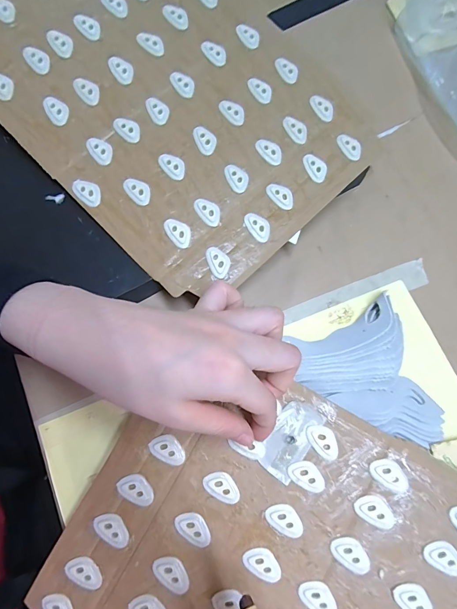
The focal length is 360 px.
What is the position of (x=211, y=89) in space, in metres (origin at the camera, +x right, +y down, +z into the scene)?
(-0.015, -0.178, 0.311)

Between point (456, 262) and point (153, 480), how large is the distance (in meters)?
0.30

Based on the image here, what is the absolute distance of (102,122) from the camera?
0.29 meters

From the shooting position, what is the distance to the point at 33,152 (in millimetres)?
287

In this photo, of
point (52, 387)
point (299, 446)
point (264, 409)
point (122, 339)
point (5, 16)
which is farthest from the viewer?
point (5, 16)

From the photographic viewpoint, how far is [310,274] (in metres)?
0.30

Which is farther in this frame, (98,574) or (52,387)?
(52,387)

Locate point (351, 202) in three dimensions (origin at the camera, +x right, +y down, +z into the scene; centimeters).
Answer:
(10.8, -8.9, 32.4)

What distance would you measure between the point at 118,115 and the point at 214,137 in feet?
0.26

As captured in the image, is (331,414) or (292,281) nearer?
(331,414)

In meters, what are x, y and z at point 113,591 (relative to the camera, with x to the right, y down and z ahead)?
(-0.076, 0.189, 0.220)

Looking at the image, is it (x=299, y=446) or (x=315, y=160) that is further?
(x=315, y=160)

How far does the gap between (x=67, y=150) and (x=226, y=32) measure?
0.570 feet

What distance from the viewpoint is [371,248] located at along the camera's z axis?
1.030 ft

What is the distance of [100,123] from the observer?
295 millimetres

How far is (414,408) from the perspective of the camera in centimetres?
26.3

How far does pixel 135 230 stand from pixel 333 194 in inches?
6.43

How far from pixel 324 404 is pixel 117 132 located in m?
0.27

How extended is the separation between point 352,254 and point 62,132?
0.843 ft

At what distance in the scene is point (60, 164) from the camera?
0.932 ft

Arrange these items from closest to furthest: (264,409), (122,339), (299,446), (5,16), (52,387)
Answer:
1. (122,339)
2. (264,409)
3. (299,446)
4. (52,387)
5. (5,16)

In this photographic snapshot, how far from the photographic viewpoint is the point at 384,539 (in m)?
0.22

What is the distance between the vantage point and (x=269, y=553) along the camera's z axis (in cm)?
22.2
